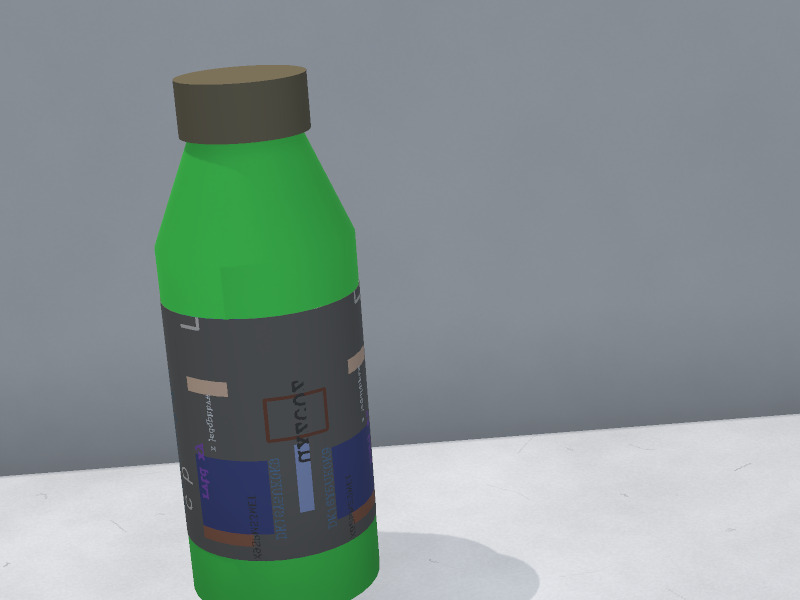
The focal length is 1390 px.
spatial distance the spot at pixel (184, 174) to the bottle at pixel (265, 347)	43 mm
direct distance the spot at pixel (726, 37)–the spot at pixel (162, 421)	203 mm
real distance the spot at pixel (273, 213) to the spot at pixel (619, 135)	143 mm
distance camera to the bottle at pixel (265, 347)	305 mm
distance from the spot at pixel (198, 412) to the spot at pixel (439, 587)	73 mm
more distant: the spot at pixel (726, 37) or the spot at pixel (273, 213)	the spot at pixel (726, 37)
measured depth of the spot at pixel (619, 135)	407 mm
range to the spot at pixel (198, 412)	315 mm
